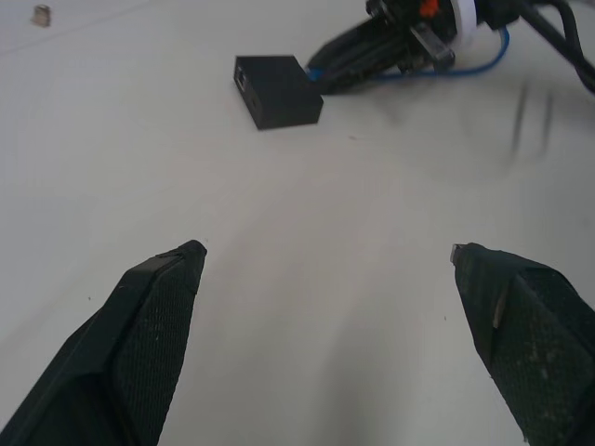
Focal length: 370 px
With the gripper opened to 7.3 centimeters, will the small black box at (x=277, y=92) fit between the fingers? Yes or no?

yes

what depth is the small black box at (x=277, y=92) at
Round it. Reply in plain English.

The small black box at (x=277, y=92) appears at a camera distance of 9 inches.

